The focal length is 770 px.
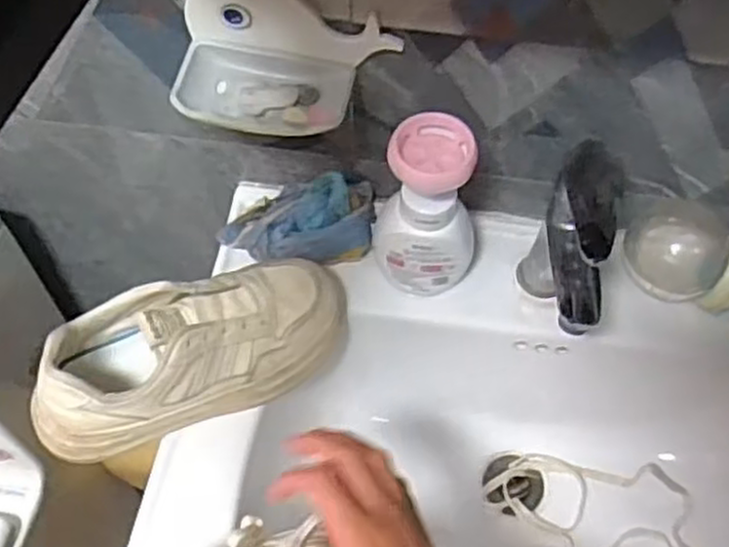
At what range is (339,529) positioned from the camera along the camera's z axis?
16.29 inches

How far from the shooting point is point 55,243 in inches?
33.28

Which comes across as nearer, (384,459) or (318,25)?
(384,459)

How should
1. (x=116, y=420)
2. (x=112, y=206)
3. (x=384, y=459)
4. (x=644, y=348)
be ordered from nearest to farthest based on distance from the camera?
(x=384, y=459) → (x=116, y=420) → (x=644, y=348) → (x=112, y=206)

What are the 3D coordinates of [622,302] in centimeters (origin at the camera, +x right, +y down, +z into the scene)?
(22.9, 2.6, 67.3)

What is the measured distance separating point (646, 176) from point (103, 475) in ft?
2.517

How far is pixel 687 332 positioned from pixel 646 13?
0.959ft

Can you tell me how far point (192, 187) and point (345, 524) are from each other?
1.404 feet

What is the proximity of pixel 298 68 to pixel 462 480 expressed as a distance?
40.3 centimetres

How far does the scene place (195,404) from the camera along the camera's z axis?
1.877ft

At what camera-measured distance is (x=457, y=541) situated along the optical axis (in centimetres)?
70.2

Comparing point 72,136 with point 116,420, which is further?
point 72,136

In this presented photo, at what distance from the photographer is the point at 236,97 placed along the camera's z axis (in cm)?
58.0

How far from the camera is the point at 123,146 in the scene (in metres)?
0.716

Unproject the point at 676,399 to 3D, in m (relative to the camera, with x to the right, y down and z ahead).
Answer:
(0.289, 0.116, 0.698)

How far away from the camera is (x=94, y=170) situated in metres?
0.750

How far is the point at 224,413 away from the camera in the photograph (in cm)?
59.9

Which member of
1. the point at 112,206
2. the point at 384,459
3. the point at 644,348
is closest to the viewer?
the point at 384,459

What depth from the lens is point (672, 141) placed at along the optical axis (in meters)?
0.610

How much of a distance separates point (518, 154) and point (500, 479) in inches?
11.98

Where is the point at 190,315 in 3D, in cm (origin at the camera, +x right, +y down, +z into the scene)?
(-12.9, 3.1, 57.8)

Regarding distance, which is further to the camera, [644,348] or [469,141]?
[644,348]

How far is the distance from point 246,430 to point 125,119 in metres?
0.297
